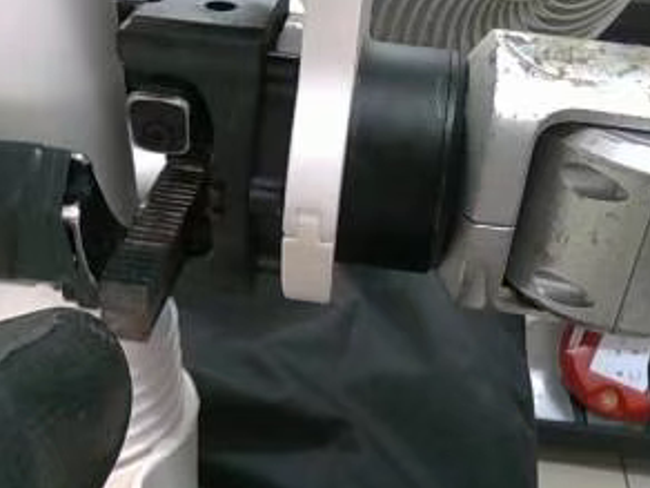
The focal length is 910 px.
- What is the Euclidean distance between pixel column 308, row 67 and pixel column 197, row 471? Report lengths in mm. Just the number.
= 110
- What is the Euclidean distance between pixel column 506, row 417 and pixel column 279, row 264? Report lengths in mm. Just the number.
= 109
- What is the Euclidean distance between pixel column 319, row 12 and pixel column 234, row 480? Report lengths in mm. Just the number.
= 129
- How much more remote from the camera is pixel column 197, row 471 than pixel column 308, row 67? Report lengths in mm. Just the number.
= 61
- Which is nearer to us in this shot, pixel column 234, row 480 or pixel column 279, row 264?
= pixel column 279, row 264
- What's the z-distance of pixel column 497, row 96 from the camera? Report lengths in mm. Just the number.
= 160
